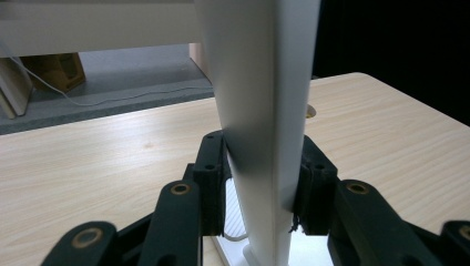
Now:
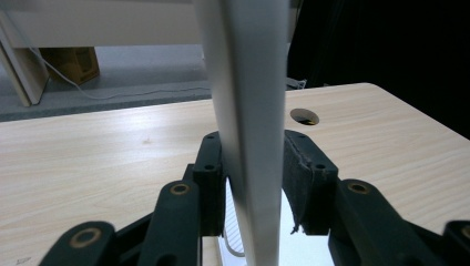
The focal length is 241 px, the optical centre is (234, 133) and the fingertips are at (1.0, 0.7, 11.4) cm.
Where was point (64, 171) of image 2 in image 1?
[67, 181]
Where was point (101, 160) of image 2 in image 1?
[104, 167]
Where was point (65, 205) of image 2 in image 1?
[73, 216]
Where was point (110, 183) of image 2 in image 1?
[116, 190]
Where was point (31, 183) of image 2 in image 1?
[35, 196]
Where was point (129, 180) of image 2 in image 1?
[135, 185]
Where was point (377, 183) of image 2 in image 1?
[376, 170]
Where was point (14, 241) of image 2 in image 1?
[26, 256]
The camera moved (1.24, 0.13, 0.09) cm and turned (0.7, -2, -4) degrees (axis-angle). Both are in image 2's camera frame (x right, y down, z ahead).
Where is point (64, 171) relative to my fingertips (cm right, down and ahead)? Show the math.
Match in image 1: (67, 181)
Lens distortion: small
Corrected for the turn = (67, 181) rotated by (-0.7, 2, 4) degrees = (76, 172)
Disparity in x = 76 − 64 = 12 px
Pixels from centre = 76 − 234 = -158 px
Depth = (focal length × move right − pixels from centre × move ahead) ÷ disparity = (241 × 1.24 − (-158) × 0.09) ÷ 12 = (298.84 − (-14.22)) ÷ 12 = 313.06 ÷ 12 = 26.1 cm
Right of the camera ≈ -18.6 cm
Down from the camera ≈ 4.1 cm
Offset = (right, down, depth) − fingertips = (-18.6, 4.1, 26.1) − (1.0, 0.7, 11.4) = (-19.6, 3.4, 14.7) cm
Would the fingertips close on that exact spot? no
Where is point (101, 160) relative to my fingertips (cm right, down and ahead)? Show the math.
Match in image 1: (104, 167)
Lens distortion: small, but the shift is too small to rely on once the turn is undone
Depth ≈ 28.3 cm
Right of the camera = (x − centre x) × depth ÷ focal length = (101 − 234) × 28.3 ÷ 241 = -15.6 cm
Down from the camera = (y − centre y) × depth ÷ focal length = (160 − 133) × 28.3 ÷ 241 = 3.2 cm
Offset = (right, down, depth) − fingertips = (-15.6, 3.2, 28.3) − (1.0, 0.7, 11.4) = (-16.6, 2.5, 16.9) cm
Would the fingertips close on that exact spot? no
